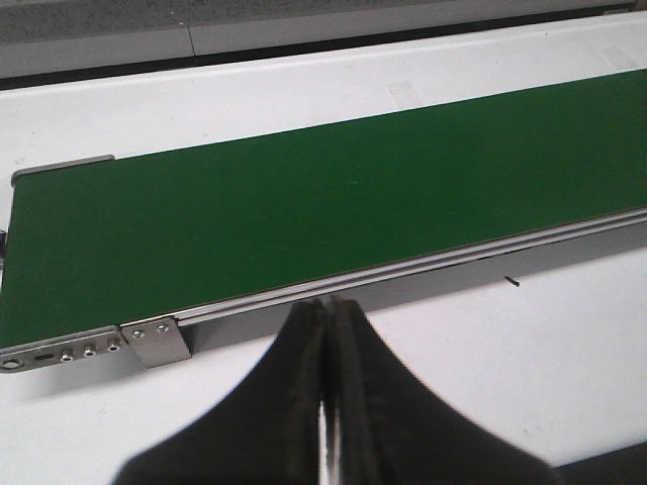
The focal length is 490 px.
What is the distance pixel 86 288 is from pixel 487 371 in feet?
0.97

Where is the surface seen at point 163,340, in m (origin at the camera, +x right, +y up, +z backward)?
(-0.112, -0.083, -0.346)

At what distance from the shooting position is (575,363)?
0.39 meters

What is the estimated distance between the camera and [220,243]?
0.36 meters

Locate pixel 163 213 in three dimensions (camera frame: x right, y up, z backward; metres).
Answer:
(-0.122, 0.005, -0.376)

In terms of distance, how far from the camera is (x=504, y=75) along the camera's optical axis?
0.60 m

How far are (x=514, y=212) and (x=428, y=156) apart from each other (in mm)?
83

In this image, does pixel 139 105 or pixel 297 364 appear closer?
pixel 297 364

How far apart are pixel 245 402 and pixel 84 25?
1.831 feet

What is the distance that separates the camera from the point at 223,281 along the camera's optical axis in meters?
0.34

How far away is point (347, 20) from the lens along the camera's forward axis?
0.60 m

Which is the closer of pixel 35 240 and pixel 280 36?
pixel 35 240

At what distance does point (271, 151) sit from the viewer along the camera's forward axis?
0.42 meters

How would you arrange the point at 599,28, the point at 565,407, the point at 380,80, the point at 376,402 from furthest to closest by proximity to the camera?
the point at 599,28 → the point at 380,80 → the point at 565,407 → the point at 376,402

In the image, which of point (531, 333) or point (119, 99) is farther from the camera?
point (119, 99)

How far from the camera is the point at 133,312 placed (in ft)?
1.07

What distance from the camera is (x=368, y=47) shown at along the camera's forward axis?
2.042 feet

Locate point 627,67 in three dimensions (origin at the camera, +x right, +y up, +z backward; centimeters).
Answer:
(37.2, 18.8, -61.3)

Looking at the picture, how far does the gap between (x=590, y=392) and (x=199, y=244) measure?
12.19 inches

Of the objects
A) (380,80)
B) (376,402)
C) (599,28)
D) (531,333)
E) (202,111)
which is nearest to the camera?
(376,402)

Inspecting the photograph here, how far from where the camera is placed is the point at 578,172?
1.343 ft

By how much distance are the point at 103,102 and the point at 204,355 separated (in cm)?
32.4

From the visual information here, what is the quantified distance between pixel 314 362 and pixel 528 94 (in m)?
0.45
